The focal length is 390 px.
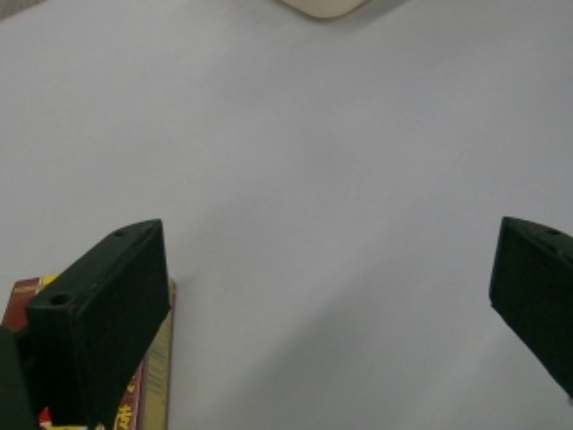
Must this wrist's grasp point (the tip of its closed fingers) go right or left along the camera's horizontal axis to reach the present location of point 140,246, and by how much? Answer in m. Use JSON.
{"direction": "left", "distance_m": 0.042}

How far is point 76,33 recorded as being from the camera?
1.035 feet

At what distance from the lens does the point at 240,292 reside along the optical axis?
167 millimetres

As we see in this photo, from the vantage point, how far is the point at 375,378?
14.0cm

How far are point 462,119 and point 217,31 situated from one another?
0.186 meters

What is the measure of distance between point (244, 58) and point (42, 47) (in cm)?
17.8

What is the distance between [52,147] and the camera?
24.0cm

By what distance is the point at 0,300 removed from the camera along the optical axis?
184mm

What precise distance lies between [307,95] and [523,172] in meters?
0.122

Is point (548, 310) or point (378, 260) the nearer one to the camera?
point (548, 310)

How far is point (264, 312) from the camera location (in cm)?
16.1

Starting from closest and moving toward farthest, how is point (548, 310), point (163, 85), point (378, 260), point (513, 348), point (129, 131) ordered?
1. point (548, 310)
2. point (513, 348)
3. point (378, 260)
4. point (129, 131)
5. point (163, 85)

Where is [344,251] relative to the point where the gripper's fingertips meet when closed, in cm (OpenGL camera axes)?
(1.5, -0.9, -5.7)

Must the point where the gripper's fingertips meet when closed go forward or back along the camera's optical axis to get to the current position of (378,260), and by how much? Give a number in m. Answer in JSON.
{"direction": "forward", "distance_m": 0.052}

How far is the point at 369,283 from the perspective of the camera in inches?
6.32

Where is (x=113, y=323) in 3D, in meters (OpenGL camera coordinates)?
(-0.032, -0.020, -0.073)

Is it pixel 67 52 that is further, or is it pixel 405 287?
pixel 67 52

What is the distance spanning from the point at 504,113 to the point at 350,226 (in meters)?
0.105

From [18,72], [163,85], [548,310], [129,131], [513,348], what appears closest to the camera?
[548,310]

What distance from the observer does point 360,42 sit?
253mm

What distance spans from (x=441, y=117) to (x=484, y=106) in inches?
0.95

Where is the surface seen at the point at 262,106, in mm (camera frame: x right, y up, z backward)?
(-14, 64, -232)

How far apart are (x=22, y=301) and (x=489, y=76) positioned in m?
0.251

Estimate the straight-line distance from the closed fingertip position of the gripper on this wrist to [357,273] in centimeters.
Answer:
5.7

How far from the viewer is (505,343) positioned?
0.140 metres

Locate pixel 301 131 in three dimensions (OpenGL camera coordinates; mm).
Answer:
(8, 46, -216)

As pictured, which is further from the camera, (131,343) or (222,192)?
(222,192)
